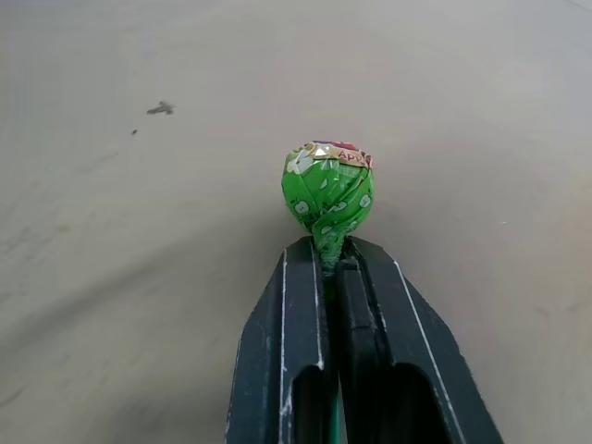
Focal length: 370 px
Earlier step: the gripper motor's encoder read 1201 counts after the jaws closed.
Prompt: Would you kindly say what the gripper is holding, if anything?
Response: A wrapped lollipop

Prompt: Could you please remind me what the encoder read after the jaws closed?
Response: 1201 counts

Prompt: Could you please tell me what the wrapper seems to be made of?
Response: Thin, shiny plastic or foil

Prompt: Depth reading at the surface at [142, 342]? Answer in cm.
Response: 8.6

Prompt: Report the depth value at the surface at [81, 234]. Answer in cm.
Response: 10.3

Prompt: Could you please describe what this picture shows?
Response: A dark gripper holds a lollipop in a shiny green wrapper above a plain, pale surface with a few marks on it.

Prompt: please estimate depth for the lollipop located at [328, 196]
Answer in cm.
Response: 8.5

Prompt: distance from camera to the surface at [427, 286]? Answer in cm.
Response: 9.3

